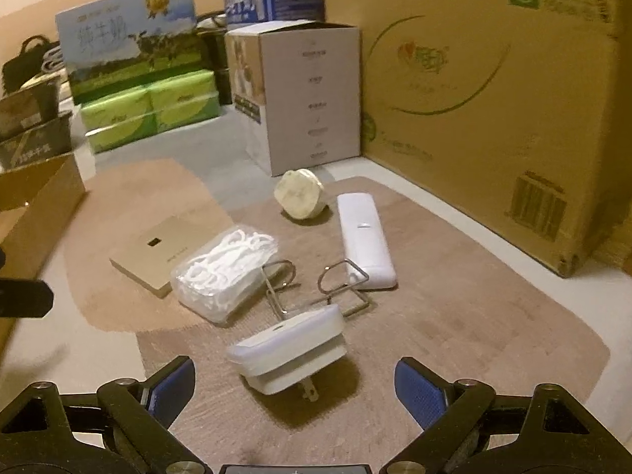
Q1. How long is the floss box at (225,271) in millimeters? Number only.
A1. 86

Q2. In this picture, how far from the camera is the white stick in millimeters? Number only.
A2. 319

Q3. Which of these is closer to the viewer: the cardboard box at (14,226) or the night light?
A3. night light

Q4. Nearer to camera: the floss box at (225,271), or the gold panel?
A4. floss box

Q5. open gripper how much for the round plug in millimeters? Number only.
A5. 49

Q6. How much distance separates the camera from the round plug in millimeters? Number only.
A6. 367

